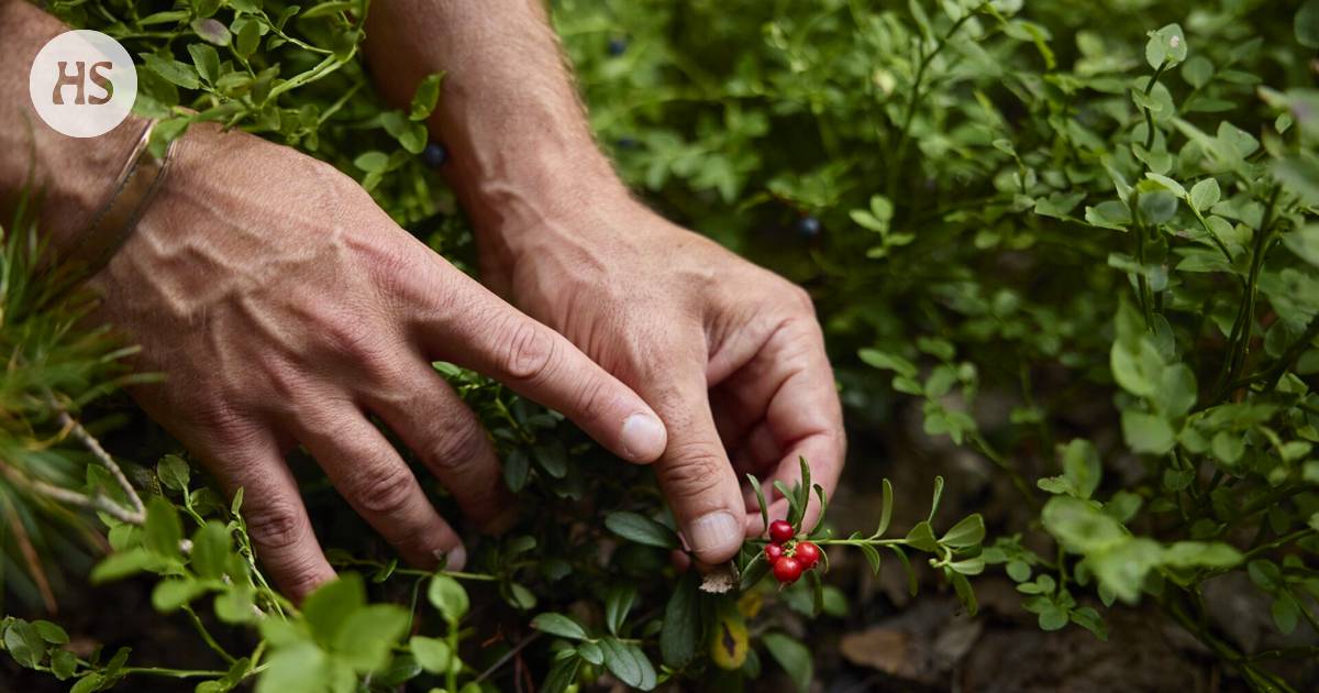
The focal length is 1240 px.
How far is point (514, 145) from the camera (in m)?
0.582
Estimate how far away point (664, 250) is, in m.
0.560
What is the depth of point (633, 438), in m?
0.497
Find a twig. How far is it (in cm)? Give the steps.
Location: (98, 454)
Edge pixels: (46, 394), (145, 515)
Span in pixels = √((145 - 46)² + (515 - 394)²) = 156 px
Actual span ≈ 5.0 cm
Distance = focal length × actual span / span in pixels = 1240 × 5.0 / 156 = 39.7 cm
